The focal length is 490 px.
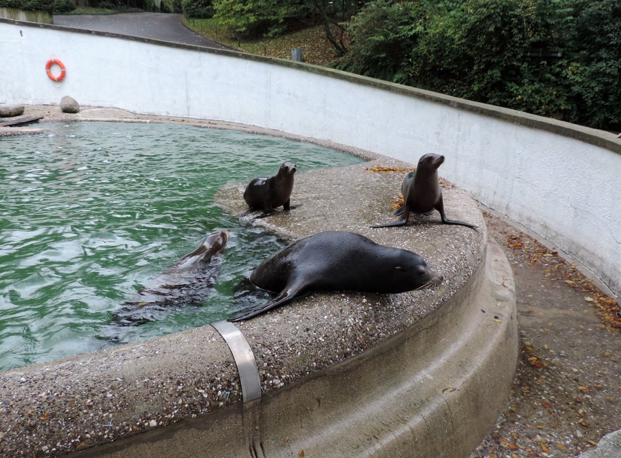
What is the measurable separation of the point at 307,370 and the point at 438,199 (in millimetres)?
2662

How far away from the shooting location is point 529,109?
10.2 meters

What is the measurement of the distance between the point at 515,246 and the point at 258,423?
5392 millimetres

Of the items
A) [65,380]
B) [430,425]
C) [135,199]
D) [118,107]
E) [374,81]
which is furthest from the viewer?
[118,107]

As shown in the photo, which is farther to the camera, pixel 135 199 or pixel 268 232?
pixel 135 199

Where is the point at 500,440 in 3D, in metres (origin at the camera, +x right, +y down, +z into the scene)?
(1.31, 1.45, 3.38)

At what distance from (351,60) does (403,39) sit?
326 centimetres

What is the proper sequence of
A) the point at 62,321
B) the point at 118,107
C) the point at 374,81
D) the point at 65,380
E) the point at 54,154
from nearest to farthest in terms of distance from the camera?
the point at 65,380, the point at 62,321, the point at 54,154, the point at 374,81, the point at 118,107

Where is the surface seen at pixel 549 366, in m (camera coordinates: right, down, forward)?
(2.05, 1.18, 4.21)

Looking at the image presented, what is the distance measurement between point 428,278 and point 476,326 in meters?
1.26

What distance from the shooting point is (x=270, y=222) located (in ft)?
17.8

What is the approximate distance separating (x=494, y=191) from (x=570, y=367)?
4.45 m

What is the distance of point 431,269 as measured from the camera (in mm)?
2951

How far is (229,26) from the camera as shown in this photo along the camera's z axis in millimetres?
28125

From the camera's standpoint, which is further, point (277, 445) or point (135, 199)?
point (135, 199)

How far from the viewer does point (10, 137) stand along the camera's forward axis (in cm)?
996

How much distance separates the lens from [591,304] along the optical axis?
17.1 feet

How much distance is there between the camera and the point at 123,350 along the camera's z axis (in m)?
2.36

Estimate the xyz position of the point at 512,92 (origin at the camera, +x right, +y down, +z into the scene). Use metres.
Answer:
(4.27, -2.89, 10.41)

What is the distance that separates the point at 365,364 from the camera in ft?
9.22

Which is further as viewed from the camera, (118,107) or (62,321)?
(118,107)

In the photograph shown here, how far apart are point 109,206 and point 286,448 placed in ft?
14.8

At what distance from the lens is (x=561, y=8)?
9938 mm
